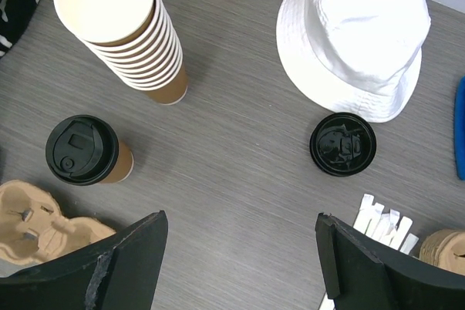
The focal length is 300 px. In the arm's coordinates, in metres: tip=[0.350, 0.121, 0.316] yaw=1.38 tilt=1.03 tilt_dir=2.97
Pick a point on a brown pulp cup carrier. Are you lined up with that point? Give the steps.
Brown pulp cup carrier: pixel (36, 234)
Going straight down, the gripper lands at: (250, 228)
Offset right in the picture ~ -0.320 m
Offset up in the picture ~ -0.014 m
Picture right, in the arm's axes = (cos(yaw), sin(yaw)) = (cos(1.38), sin(1.38)) = (0.190, 0.982)
Picture up, in the arm's axes = (-sin(yaw), cos(yaw)) = (-0.982, 0.190)
Move = offset right * picture right + offset up * picture up = -0.320 * (0.190, 0.982) + (-0.014) * (-0.982, 0.190) = (-0.047, -0.317) m
Goal = tip + move = (0.350, 0.121) + (-0.047, -0.317) = (0.303, -0.196) m
Length of the move = sqrt((-0.047)**2 + (-0.317)**2) = 0.320 m
Lined up (within 0.02 m)? 0.320 >= 0.02, so no
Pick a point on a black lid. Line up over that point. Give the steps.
Black lid: pixel (343, 142)
Going straight down, the gripper lands at: (250, 228)
Offset right in the picture ~ 0.133 m
Offset up in the picture ~ 0.123 m
Picture right, in the arm's axes = (cos(yaw), sin(yaw)) = (cos(1.38), sin(1.38)) = (0.190, 0.982)
Picture up, in the arm's axes = (-sin(yaw), cos(yaw)) = (-0.982, 0.190)
Move = offset right * picture right + offset up * picture up = 0.133 * (0.190, 0.982) + 0.123 * (-0.982, 0.190) = (-0.096, 0.154) m
Goal = tip + move = (0.350, 0.121) + (-0.096, 0.154) = (0.254, 0.275) m
Length of the move = sqrt((-0.096)**2 + 0.154**2) = 0.181 m
Lined up to begin with (within 0.02 m)? 0.181 >= 0.02, so no
